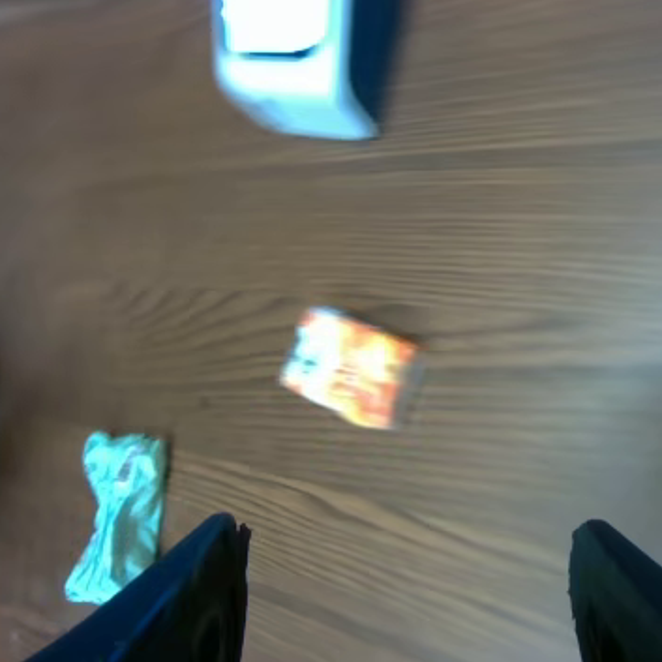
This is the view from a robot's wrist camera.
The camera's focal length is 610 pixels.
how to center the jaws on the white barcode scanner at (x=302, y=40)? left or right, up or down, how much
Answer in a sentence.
In the plane at right angles to the fingers, the tool must move to align with the white barcode scanner at (x=302, y=40) by 7 centimetres left and 8 centimetres up.
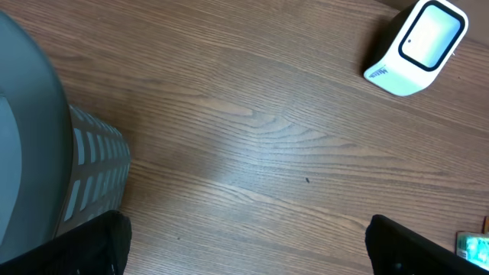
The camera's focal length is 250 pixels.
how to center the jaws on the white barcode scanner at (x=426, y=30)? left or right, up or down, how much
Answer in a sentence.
In the plane at right angles to the fingers, the tool must move to align with the white barcode scanner at (x=426, y=30) by 26 centimetres right and 6 centimetres up.
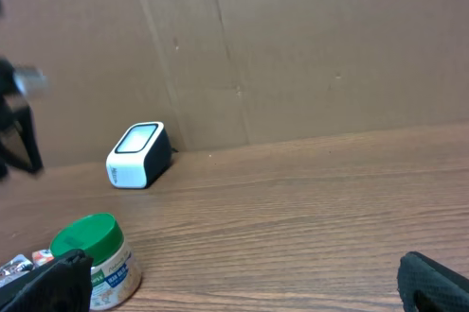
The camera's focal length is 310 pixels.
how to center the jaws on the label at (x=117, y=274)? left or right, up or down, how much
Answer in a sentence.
In the plane at right angles to the fingers, the tool must move to align with the label at (x=117, y=274) by 14 centimetres left and 18 centimetres down.
